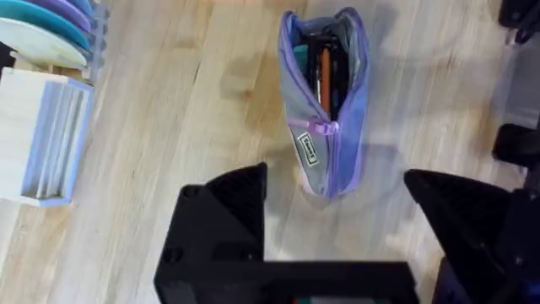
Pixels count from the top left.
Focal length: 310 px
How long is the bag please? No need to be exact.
22 cm
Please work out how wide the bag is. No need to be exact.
9 cm
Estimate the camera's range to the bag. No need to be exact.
33 cm
